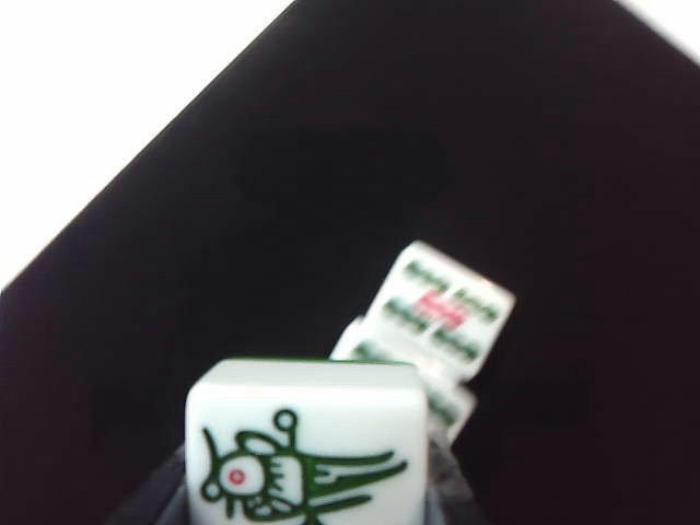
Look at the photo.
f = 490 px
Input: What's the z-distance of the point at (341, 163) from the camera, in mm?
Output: 211 millimeters, roughly.
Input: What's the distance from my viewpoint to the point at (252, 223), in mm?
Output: 206 millimeters, roughly.
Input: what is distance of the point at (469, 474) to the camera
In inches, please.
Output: Around 7.4 inches.
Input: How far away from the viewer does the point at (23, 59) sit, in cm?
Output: Somewhere near 22.1 centimeters.
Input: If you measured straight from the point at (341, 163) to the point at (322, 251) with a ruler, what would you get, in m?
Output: Approximately 0.039 meters.
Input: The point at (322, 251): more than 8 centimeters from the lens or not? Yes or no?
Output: yes
